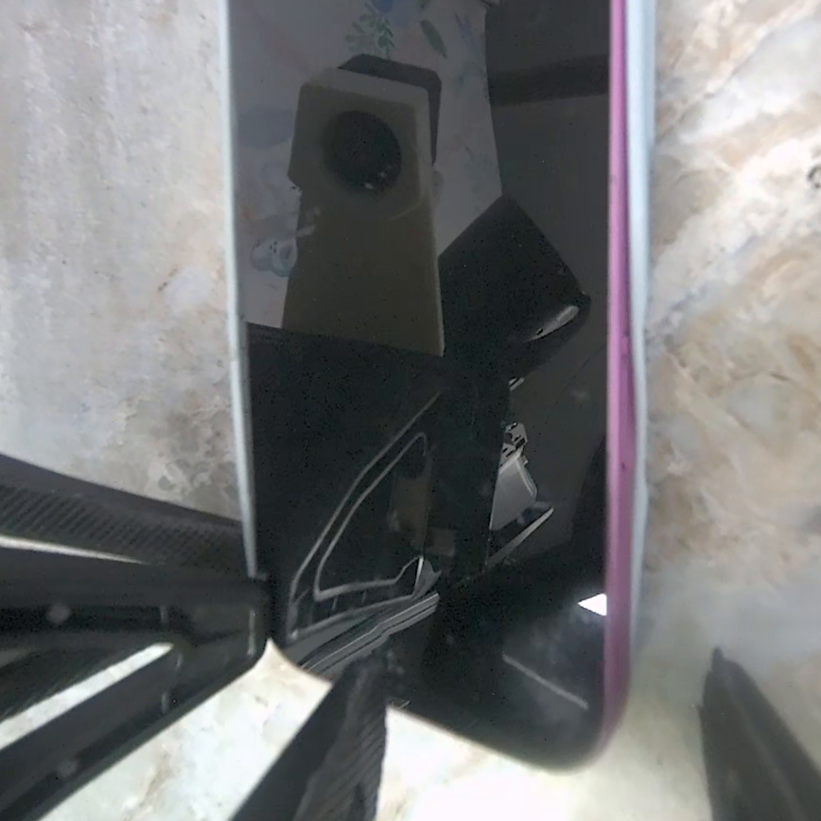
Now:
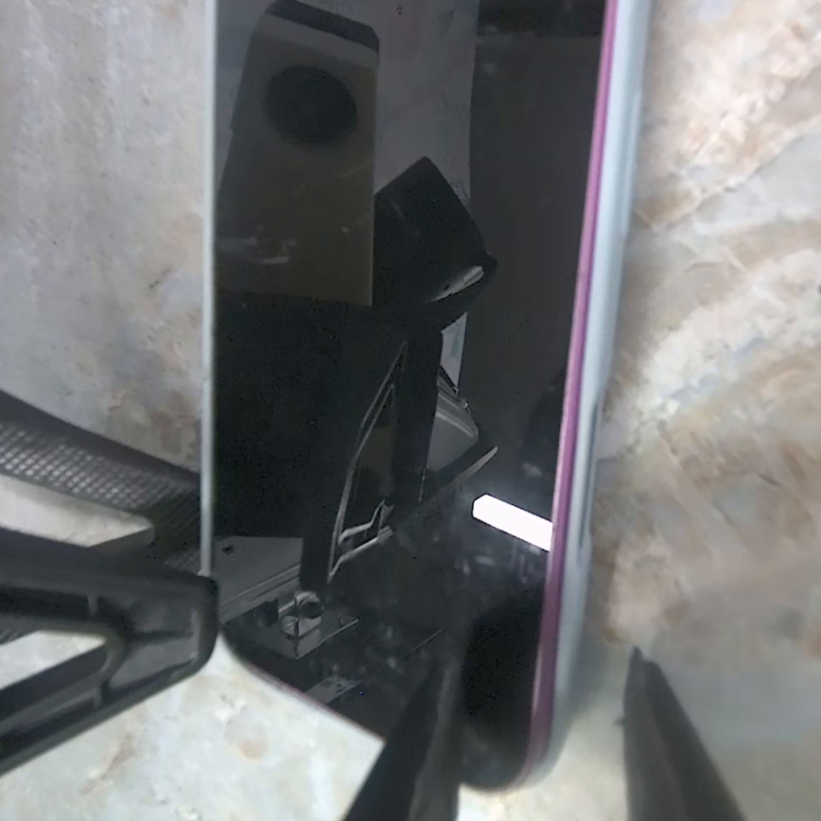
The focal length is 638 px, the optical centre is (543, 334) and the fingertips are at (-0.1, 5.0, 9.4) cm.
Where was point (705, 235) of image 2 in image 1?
[690, 145]
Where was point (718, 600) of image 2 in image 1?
[743, 509]
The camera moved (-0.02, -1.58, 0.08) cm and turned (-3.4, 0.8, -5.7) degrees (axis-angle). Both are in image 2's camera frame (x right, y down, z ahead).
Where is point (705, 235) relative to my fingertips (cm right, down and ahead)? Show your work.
In image 1: (690, 145)
Lens distortion: small
Corrected for the turn = (690, 145) rotated by (3.4, -0.8, 5.7) degrees = (704, 119)
Disparity in y = 119 - 235 = -116 px
Pixels from centre = 119 - 334 = -215 px
Depth = (focal length * move down - pixels from centre * move ahead) / disparity = (638 * (-1.58) - (-215) * 0.08) / (-116) = (-1008.04 - (-17.2)) / (-116) = -990.84 / (-116) = 8.5 cm
Right of the camera = (x - centre x) * depth / focal length = (705 - 543) * 8.5 / 638 = 2.2 cm
Down from the camera = (y - centre y) * depth / focal length = (235 - 334) * 8.5 / 638 = -1.3 cm
Offset = (right, down, depth) - fingertips = (2.2, -1.3, 8.5) - (-0.1, 5.0, 9.4) = (2.3, -6.3, -0.9) cm
Would closing now pinch that exact spot? no
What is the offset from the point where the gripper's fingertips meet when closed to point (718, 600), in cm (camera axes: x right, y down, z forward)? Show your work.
In image 1: (743, 509)
Lens distortion: small
Corrected for the turn = (743, 509) rotated by (3.4, -0.8, 5.7) degrees = (714, 486)
Disparity in y = 486 - 600 = -114 px
Pixels from centre = 486 - 334 = 152 px
Depth = (focal length * move down - pixels from centre * move ahead) / disparity = (638 * (-1.58) - 152 * 0.08) / (-114) = (-1008.04 - 12.16) / (-114) = -1020.2 / (-114) = 8.9 cm
Right of the camera ≈ 2.5 cm
Down from the camera ≈ 3.5 cm
Offset = (right, down, depth) - fingertips = (2.5, 3.5, 8.9) - (-0.1, 5.0, 9.4) = (2.6, -1.5, -0.5) cm
Would closing now pinch that exact spot? maybe
